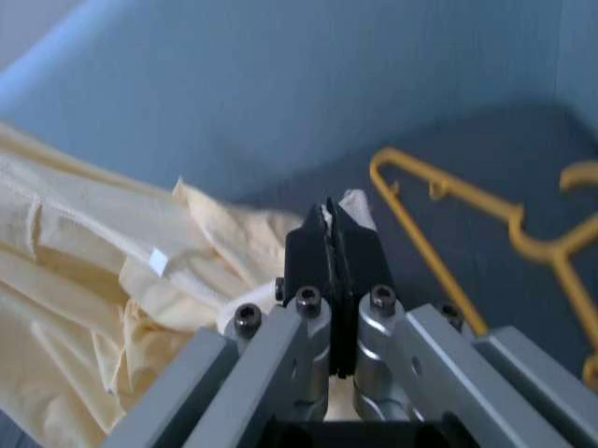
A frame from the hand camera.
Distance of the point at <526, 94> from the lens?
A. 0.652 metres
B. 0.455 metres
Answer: B
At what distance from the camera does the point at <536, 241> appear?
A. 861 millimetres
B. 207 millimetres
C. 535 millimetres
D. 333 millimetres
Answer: D
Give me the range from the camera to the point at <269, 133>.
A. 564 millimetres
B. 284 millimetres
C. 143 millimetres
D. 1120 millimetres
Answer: A
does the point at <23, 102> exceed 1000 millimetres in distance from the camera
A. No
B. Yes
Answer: A
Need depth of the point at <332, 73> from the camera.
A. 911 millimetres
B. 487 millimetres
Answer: B
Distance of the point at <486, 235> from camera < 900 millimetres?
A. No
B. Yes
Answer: B
